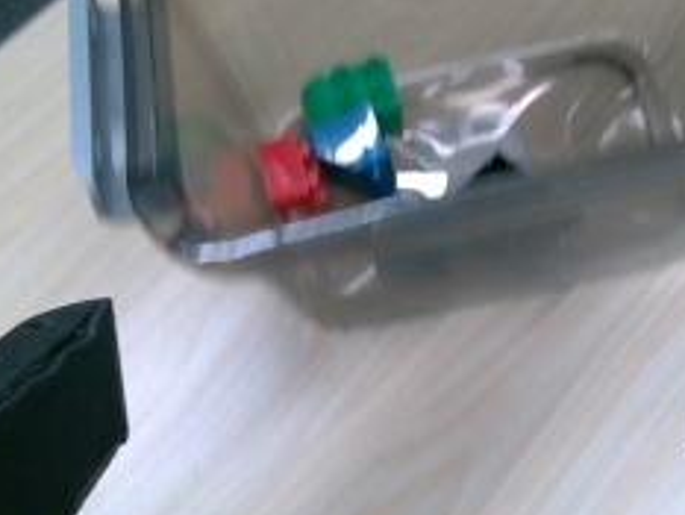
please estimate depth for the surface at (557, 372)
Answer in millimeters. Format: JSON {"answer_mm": 268}
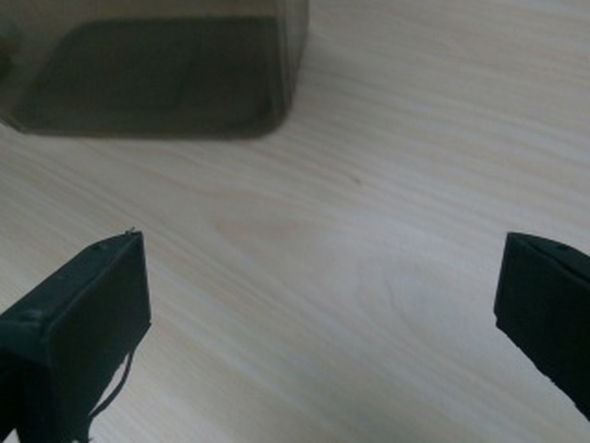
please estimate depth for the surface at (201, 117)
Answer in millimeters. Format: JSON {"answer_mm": 223}
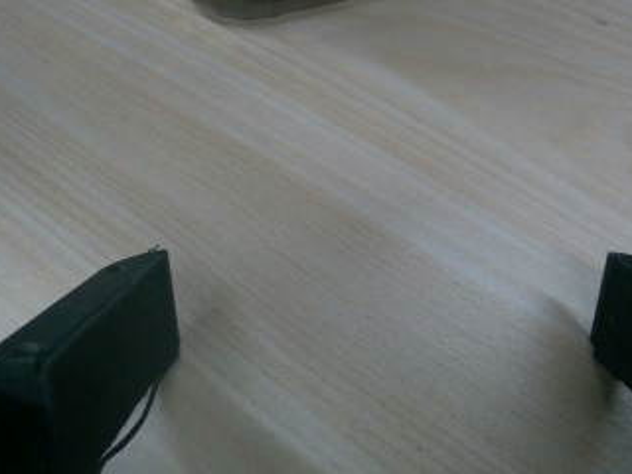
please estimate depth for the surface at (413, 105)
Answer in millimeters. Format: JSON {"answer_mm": 128}
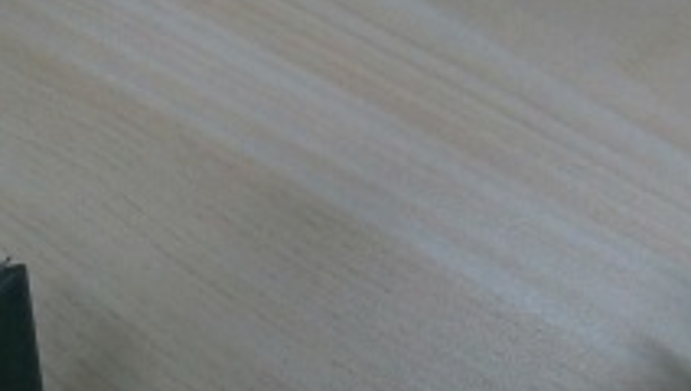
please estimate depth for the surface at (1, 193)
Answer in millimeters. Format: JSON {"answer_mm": 111}
